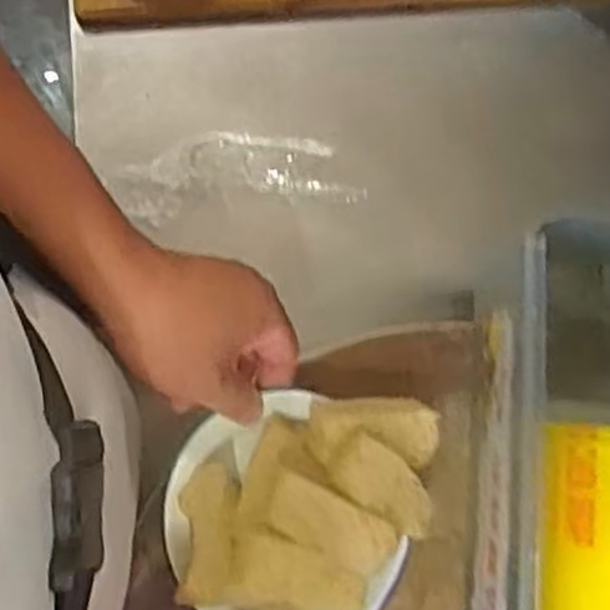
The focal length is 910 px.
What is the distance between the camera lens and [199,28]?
2.211ft

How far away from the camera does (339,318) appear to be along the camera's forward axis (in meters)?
0.675

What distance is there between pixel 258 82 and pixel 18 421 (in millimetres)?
425

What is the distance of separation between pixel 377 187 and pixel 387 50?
11.0cm

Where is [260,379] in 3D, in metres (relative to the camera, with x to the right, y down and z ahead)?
(-0.026, 0.040, 0.535)

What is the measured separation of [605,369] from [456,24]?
0.294 meters

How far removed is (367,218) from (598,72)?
215 mm

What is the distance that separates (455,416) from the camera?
56.7cm

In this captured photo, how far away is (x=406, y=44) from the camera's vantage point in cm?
69.9

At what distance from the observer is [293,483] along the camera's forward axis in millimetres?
493

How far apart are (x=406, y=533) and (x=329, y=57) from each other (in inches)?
14.12

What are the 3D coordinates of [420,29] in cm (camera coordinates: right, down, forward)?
(9.0, -21.7, 69.9)

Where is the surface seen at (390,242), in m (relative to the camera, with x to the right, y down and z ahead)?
(0.062, -0.049, 0.687)

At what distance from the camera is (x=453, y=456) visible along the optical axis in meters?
0.567

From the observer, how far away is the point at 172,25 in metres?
0.672

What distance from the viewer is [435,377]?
1.878ft

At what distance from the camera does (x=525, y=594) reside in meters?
0.451

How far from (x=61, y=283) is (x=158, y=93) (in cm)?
28.1
